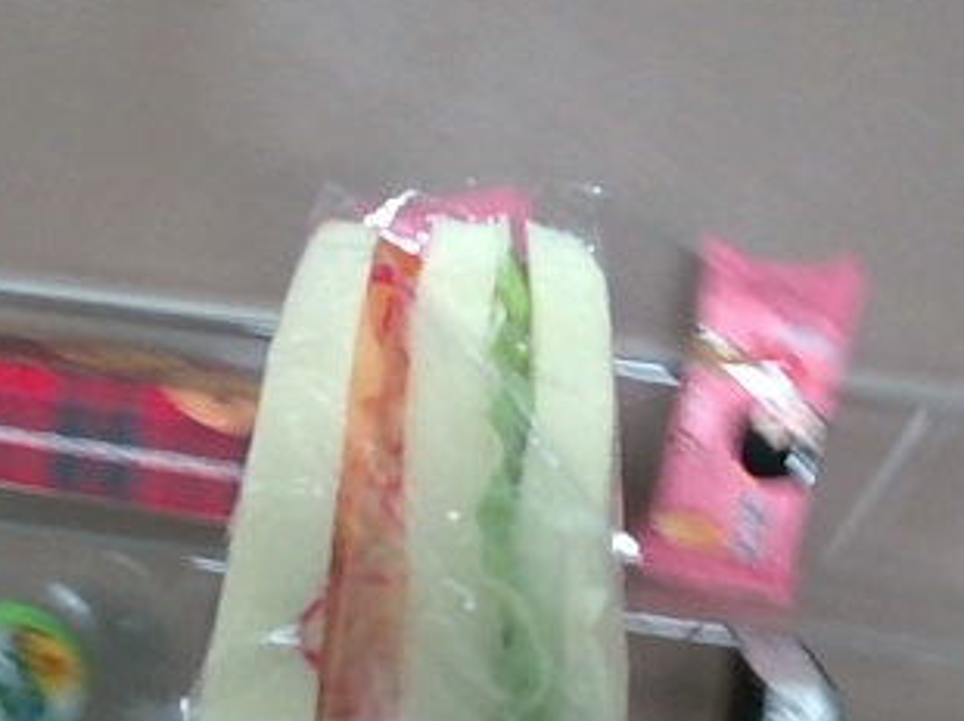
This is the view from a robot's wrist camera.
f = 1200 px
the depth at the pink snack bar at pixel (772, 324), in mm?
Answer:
411 millimetres, roughly.
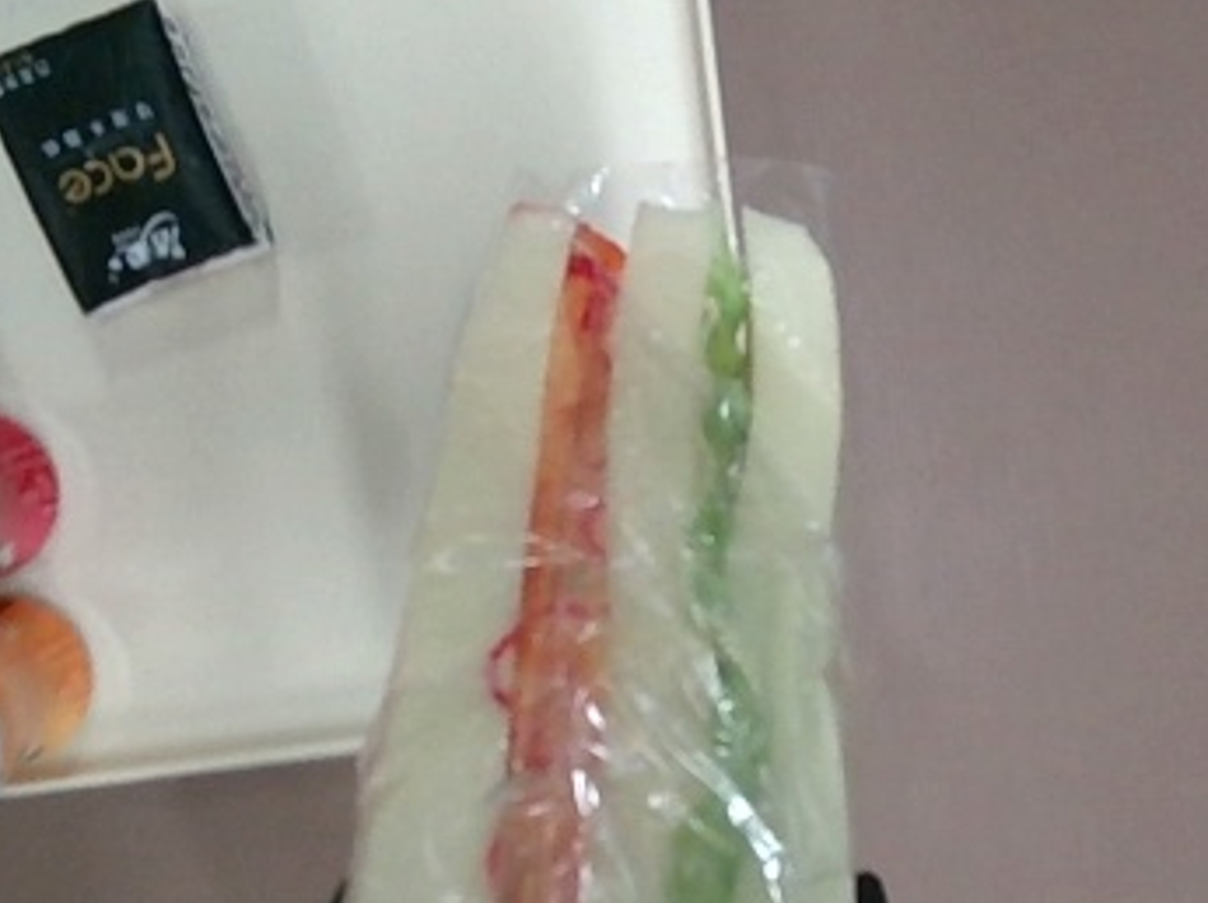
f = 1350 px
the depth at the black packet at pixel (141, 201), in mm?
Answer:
361 millimetres, roughly.
